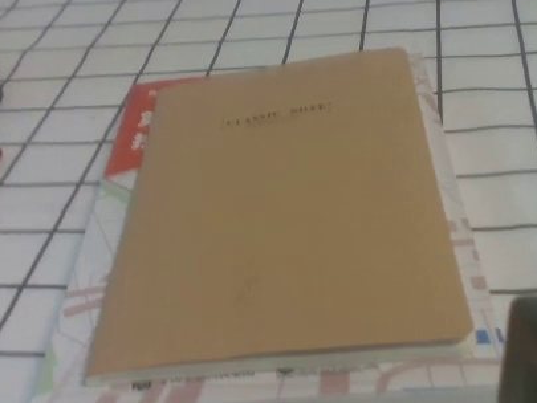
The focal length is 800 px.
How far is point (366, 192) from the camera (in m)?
0.355
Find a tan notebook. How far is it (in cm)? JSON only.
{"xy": [287, 240], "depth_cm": 33.9}
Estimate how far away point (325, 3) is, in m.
0.592
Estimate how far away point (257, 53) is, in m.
0.543
